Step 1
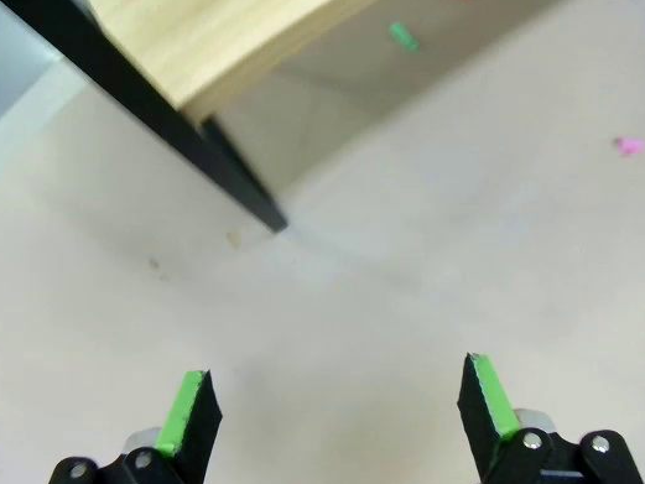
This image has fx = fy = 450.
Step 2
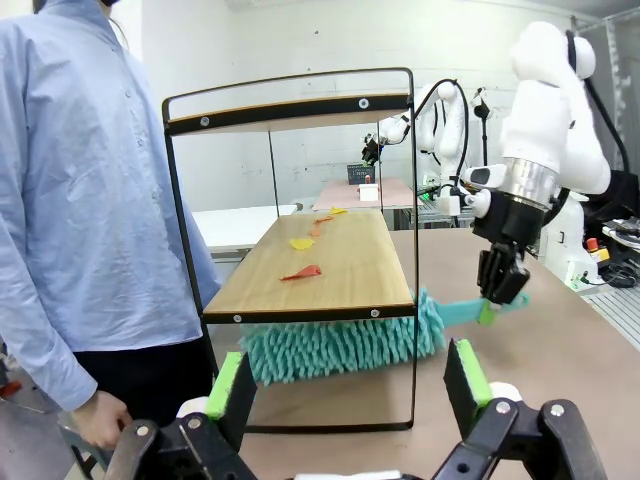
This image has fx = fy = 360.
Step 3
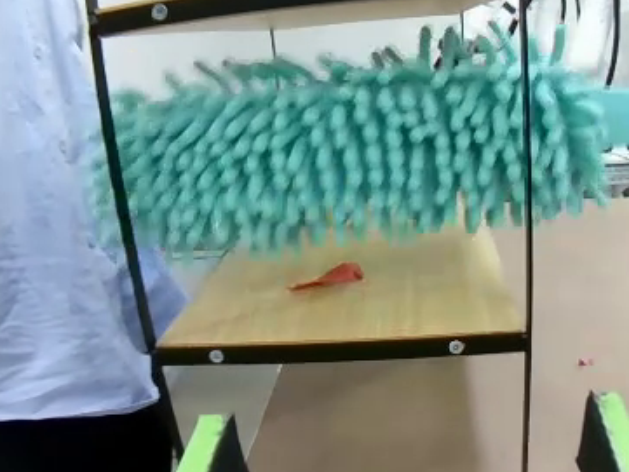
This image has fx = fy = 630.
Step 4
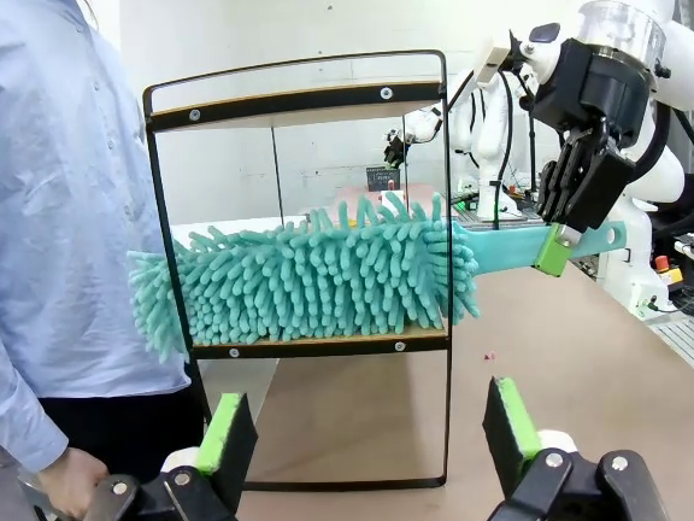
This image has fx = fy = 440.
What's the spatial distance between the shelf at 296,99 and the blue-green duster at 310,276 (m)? Best guess: 0.125 m.
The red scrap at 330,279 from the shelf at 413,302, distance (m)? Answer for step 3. I get 0.066 m.
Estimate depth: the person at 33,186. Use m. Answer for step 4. It's roughly 0.365 m from the lens.
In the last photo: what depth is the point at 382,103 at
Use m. Roughly 0.268 m.
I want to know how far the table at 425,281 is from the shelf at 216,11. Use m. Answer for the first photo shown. About 0.200 m.
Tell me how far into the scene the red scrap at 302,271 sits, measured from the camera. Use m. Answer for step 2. Maybe 0.412 m.
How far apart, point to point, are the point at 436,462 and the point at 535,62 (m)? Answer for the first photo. It's about 0.285 m.
